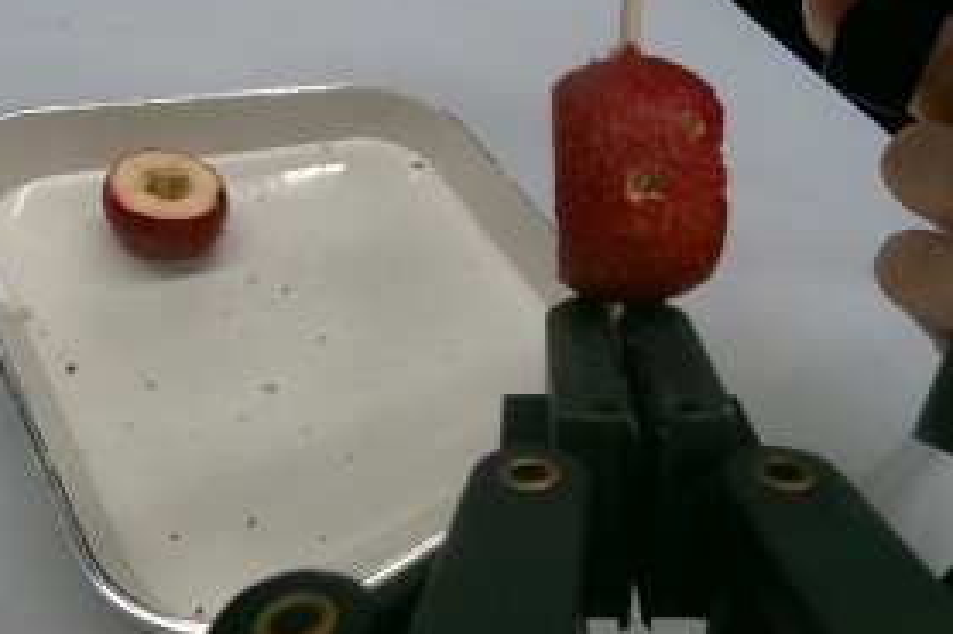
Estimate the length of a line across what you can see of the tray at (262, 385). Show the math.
True size ~ 14.9 cm
Edges: (26, 414), (529, 204)
Size in the image = sqrt((529 - 26)**2 + (414 - 204)**2) = 545 px
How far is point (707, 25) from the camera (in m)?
0.474
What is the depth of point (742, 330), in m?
0.273
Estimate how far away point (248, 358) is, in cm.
18.5
